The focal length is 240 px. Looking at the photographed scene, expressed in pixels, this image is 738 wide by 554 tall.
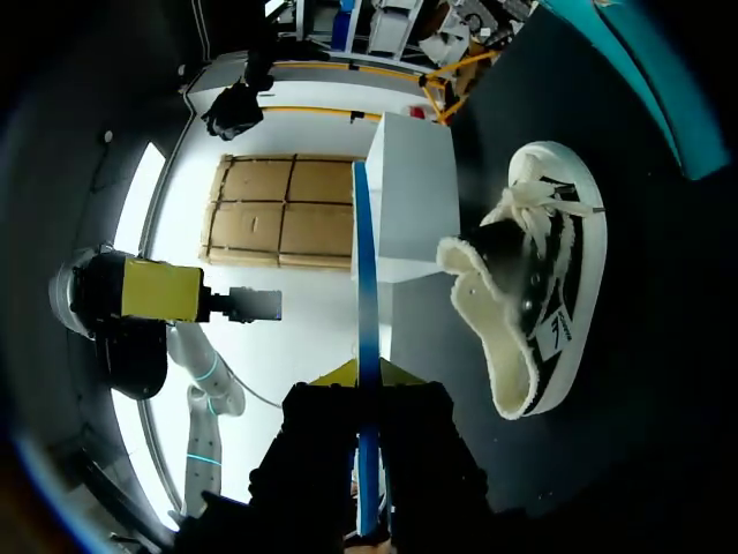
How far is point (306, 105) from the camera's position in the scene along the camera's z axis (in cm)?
176.5

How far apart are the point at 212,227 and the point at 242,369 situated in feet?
3.25

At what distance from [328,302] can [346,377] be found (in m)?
1.50

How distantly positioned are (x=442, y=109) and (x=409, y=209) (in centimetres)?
195.1

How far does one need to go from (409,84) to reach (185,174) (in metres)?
2.09

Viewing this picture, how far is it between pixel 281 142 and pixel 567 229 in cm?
200.5

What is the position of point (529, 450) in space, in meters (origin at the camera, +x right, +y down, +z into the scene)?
(0.174, 0.191, 0.166)

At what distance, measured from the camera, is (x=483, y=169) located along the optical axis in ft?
1.04

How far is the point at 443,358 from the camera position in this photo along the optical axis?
0.41 metres

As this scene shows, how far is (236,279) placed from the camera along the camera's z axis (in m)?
1.49

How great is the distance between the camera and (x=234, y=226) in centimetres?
141.5

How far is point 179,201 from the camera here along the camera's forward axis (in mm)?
1482

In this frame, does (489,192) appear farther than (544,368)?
Yes

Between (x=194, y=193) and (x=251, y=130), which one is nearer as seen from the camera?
(x=194, y=193)

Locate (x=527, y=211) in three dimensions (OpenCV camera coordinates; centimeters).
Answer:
(11.3, -4.4, 14.3)

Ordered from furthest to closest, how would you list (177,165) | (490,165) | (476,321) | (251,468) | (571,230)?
1. (177,165)
2. (251,468)
3. (490,165)
4. (476,321)
5. (571,230)

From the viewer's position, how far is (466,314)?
7.94 inches

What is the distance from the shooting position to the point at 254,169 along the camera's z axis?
1488 mm

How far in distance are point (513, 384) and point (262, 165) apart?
71.57 inches

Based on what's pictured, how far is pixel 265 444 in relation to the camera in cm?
133.5

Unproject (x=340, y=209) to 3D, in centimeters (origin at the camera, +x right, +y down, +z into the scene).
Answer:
(-18.2, -40.9, 151.7)

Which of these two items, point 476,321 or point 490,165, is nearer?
point 476,321

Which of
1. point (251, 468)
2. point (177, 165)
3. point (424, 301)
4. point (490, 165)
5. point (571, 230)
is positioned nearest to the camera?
point (571, 230)
